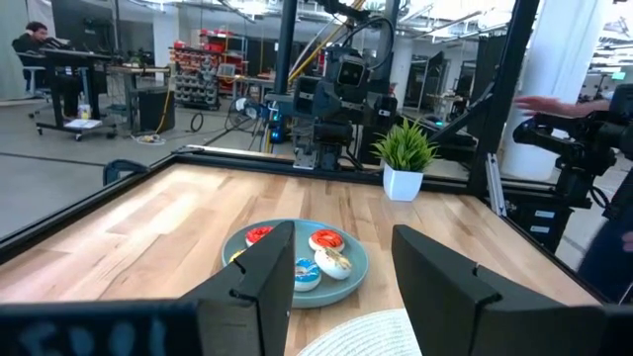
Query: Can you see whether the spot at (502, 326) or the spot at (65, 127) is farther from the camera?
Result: The spot at (65, 127)
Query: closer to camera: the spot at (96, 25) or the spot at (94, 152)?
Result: The spot at (94, 152)
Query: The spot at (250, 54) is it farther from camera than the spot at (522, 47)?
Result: Yes
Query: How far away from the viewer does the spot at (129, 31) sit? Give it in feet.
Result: 13.0 ft
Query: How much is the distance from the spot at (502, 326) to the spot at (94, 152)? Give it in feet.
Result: 10.8 ft
